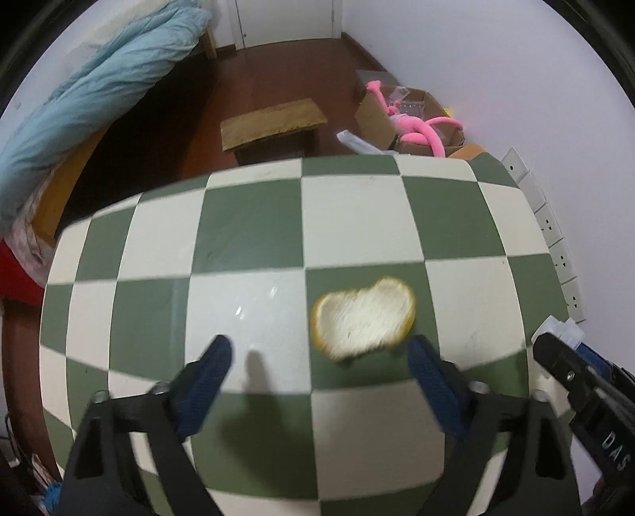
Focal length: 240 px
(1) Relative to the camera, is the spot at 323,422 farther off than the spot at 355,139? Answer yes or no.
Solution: No
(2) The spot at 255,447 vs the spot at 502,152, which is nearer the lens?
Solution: The spot at 255,447
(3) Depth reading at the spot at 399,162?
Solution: 7.9 inches
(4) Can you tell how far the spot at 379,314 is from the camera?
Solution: 5.1 inches
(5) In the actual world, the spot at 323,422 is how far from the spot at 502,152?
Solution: 28.3 inches
